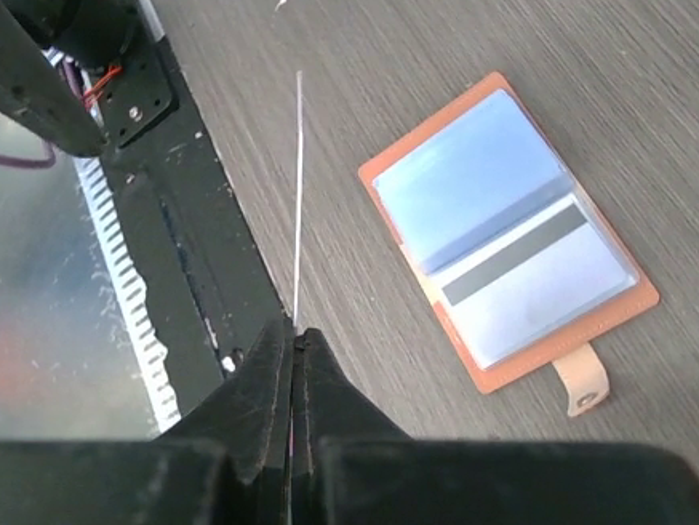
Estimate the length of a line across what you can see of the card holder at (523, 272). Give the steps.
True size ≈ 10.3 cm
Opposite edges: (436, 315), (593, 204)
Size in pixels = √((593 − 436)² + (315 − 204)²) = 192 px
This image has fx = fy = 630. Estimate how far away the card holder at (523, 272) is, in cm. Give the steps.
Depth = focal length × true size ÷ size in pixels = 630 × 10.3 ÷ 192 = 33.8 cm
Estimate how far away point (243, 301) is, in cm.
43.7
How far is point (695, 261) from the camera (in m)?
0.309
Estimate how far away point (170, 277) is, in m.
0.469
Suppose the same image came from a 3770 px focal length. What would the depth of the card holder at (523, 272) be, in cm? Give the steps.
Depth = focal length × true size ÷ size in pixels = 3770 × 10.3 ÷ 192 = 202.2 cm
